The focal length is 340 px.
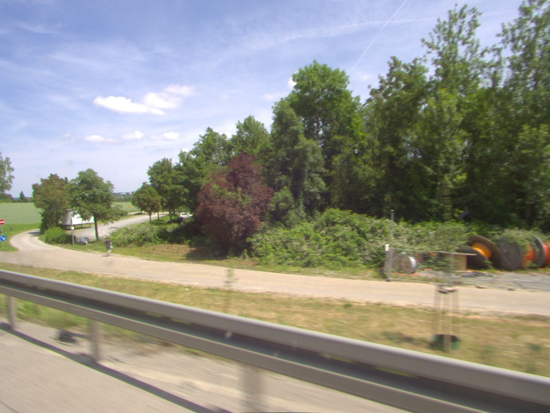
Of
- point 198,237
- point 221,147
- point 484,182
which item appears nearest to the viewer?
point 484,182

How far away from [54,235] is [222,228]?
2747 centimetres

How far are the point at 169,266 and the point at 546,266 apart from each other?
2764 cm

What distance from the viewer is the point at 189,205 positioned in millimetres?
38938

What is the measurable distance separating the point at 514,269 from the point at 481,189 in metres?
7.56

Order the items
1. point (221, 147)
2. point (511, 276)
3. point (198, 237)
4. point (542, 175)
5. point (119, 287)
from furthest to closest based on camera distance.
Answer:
point (221, 147) > point (198, 237) > point (542, 175) > point (511, 276) > point (119, 287)

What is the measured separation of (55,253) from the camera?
34.3 meters

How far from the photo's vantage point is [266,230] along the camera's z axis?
30423mm

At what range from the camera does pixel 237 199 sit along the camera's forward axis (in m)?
29.0

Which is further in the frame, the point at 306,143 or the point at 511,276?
the point at 306,143

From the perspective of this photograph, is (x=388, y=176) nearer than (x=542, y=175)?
No

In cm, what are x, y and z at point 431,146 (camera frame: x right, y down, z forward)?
(1264, -470, 2725)

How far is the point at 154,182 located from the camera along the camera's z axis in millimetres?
63968

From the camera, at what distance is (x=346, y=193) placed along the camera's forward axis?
3481 centimetres

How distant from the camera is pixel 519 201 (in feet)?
89.8

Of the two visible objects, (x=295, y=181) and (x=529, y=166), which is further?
(x=295, y=181)

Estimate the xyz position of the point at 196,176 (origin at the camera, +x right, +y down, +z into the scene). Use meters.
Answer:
(-8.77, -3.24, 37.83)

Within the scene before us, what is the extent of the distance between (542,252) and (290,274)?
1740 cm

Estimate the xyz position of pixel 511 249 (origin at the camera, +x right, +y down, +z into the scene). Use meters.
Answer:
(16.71, 2.88, 23.66)

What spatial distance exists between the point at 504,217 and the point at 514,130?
21.6 feet

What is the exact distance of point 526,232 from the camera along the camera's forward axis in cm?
2415

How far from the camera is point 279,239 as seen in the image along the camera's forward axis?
28736mm

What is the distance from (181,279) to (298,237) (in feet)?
34.1
